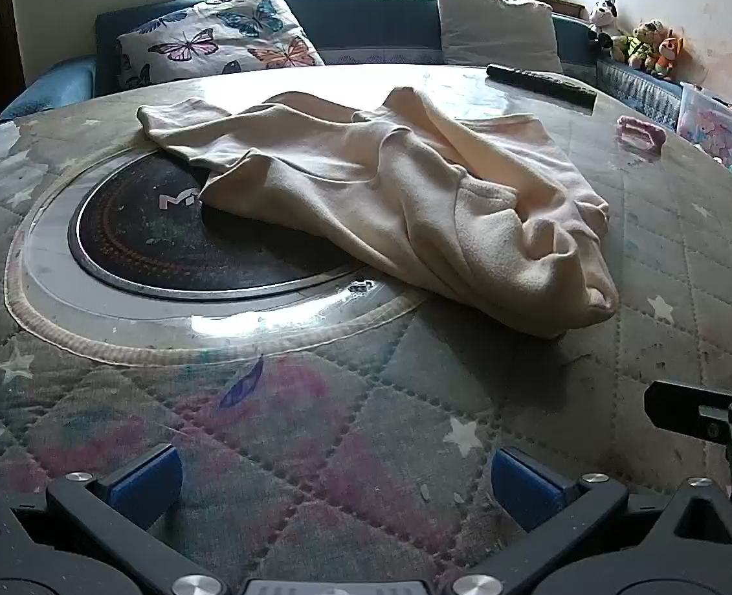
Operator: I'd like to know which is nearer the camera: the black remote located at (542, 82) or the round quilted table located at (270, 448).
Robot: the round quilted table
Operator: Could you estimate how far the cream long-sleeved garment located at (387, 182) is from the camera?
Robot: roughly 268 mm
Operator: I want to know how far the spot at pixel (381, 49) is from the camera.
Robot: roughly 1813 mm
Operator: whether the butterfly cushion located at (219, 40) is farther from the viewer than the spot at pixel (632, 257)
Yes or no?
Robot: yes
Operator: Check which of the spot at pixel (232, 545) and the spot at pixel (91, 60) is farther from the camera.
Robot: the spot at pixel (91, 60)
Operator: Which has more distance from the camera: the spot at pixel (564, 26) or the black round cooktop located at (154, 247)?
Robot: the spot at pixel (564, 26)
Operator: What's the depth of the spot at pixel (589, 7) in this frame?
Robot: roughly 2163 mm
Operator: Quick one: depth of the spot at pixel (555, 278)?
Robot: roughly 185 mm
